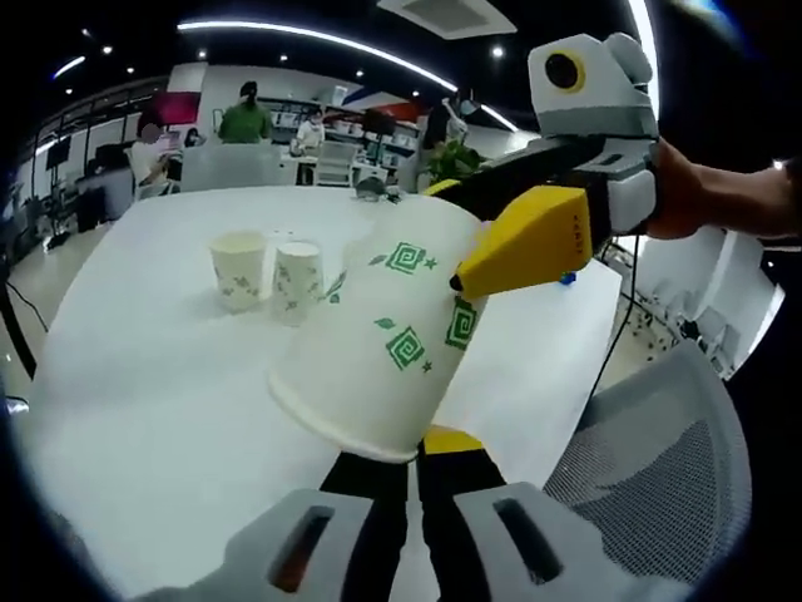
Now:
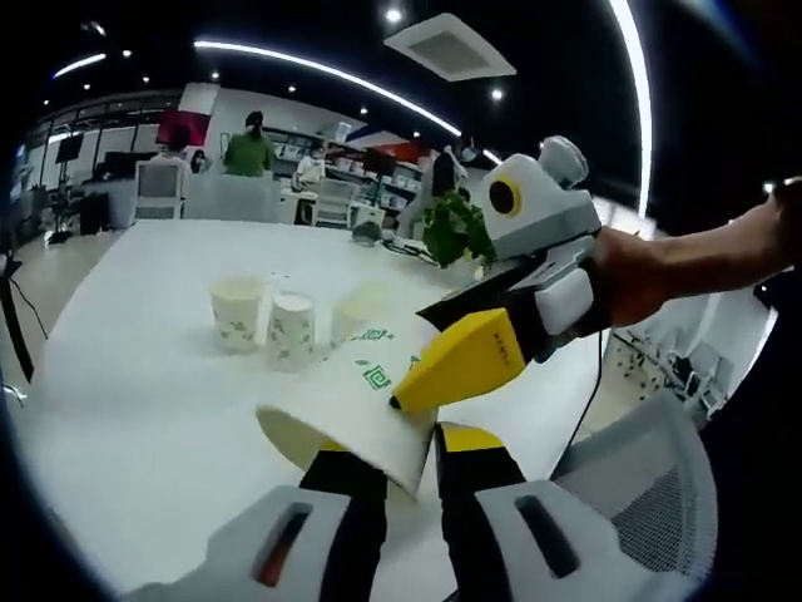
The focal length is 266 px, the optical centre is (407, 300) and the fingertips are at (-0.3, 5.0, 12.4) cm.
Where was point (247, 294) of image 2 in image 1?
[250, 245]
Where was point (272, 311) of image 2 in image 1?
[277, 260]
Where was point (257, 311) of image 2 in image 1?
[261, 266]
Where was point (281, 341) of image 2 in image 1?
[288, 292]
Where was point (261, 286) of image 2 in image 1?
[264, 239]
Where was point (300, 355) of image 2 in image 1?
[308, 305]
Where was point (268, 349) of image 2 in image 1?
[275, 301]
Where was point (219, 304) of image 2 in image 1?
[221, 259]
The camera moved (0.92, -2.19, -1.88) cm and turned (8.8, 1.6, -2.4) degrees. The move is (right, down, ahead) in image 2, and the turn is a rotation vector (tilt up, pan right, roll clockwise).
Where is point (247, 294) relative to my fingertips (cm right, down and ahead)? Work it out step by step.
In image 1: (250, 245)
Lens distortion: too large to triangulate
Estimated depth ≈ 28.2 cm
Right of the camera ≈ -19.5 cm
Down from the camera ≈ -0.8 cm
From the fingertips = (right, down, depth) - fingertips = (-19.5, -0.8, 28.2) - (-0.3, 5.0, 12.4) = (-19.2, -5.8, 15.8) cm
Would closing now pinch that exact spot? no
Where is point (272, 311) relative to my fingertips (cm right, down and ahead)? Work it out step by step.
In image 1: (277, 260)
Lens distortion: too large to triangulate
Estimated depth ≈ 28.2 cm
Right of the camera ≈ -15.8 cm
Down from the camera ≈ 1.3 cm
From the fingertips = (right, down, depth) - fingertips = (-15.8, 1.3, 28.2) - (-0.3, 5.0, 12.4) = (-15.5, -3.7, 15.8) cm
Would closing now pinch that exact spot? no
